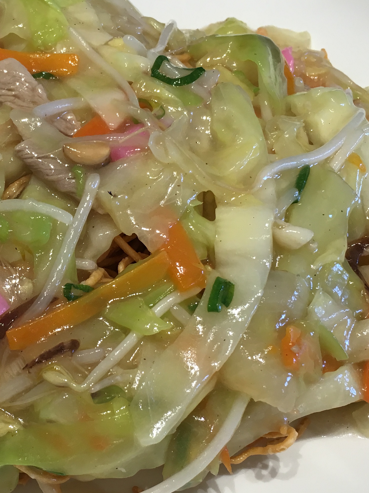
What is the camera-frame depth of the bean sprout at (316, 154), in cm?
21.3
